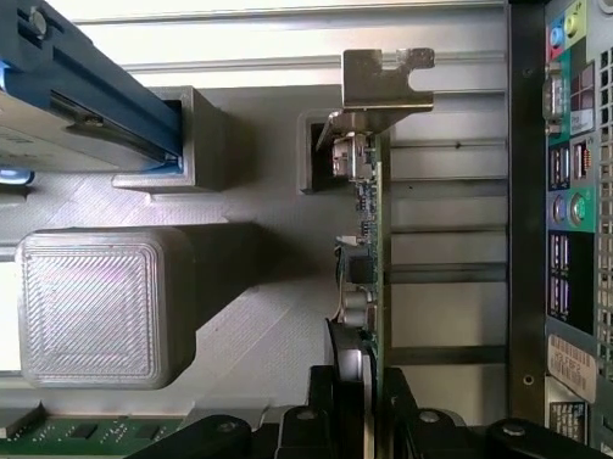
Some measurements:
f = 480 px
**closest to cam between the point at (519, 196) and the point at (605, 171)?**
The point at (605, 171)

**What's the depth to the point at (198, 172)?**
7.5 inches

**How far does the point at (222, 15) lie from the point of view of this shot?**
9.0 inches

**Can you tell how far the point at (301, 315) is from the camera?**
8.8 inches

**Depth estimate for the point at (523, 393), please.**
8.1 inches

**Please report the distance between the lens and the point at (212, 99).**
8.9 inches

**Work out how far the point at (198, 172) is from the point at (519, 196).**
5.3 inches

